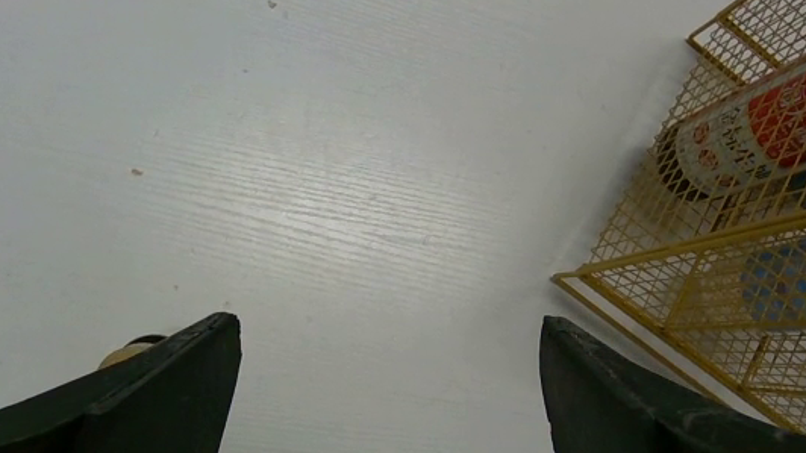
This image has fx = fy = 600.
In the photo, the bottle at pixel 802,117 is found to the right of the gripper.
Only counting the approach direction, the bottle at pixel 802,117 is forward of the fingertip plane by 183 millimetres.
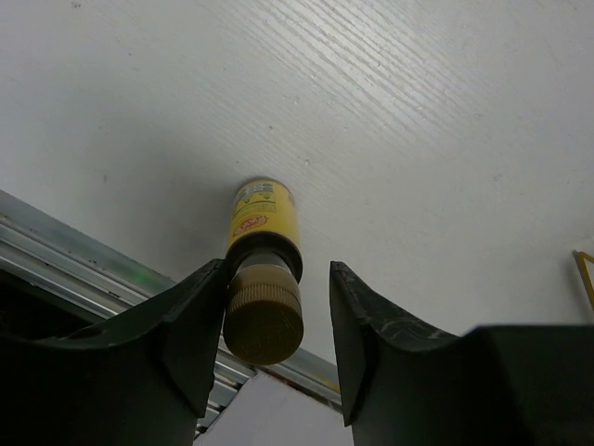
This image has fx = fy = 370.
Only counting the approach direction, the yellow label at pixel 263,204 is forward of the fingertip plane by 51 millimetres.
